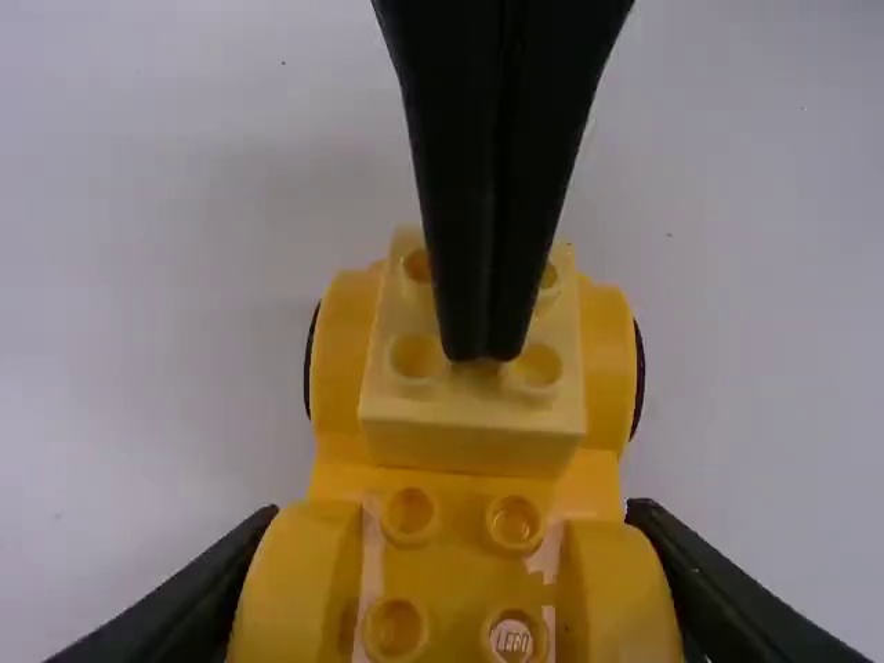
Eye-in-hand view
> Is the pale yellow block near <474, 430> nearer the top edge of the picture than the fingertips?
Yes.
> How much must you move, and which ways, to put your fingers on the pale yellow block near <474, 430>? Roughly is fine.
2 mm to the right, 27 mm up and 8 mm back from the fingertips.
